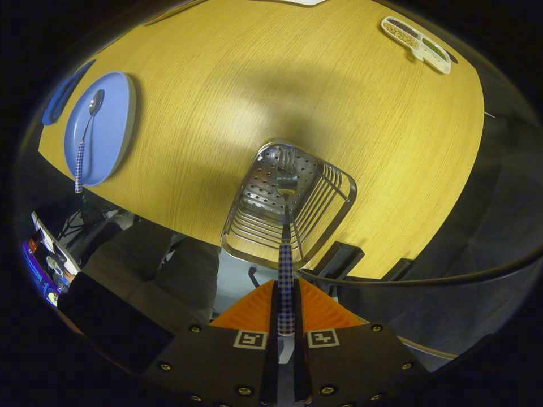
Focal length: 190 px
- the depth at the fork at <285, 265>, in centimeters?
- roughly 14 cm
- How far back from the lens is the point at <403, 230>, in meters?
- roughly 0.26 m
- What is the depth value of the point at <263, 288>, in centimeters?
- roughly 12 cm
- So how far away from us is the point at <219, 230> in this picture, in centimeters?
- roughly 26 cm
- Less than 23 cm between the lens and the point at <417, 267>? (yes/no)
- no
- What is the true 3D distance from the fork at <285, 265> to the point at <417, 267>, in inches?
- roughly 14 in
